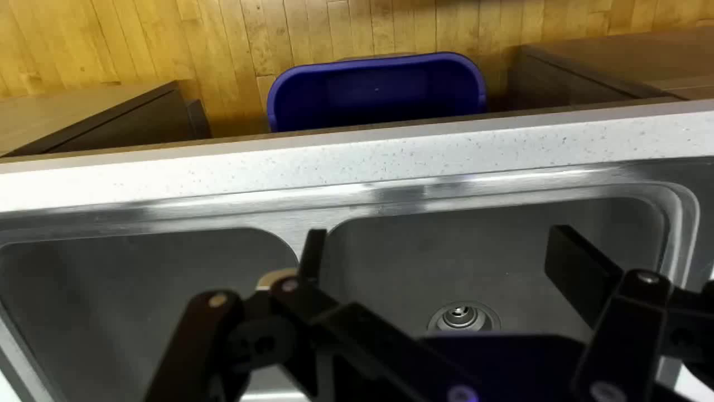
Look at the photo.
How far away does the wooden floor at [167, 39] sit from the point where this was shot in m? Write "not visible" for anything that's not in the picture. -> Estimated at 1.161 m.
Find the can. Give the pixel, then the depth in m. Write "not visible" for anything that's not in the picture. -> not visible
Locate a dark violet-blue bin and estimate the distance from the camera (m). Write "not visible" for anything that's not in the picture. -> [367, 62], 0.709 m
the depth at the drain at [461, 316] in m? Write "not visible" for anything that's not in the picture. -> It's 0.626 m away.
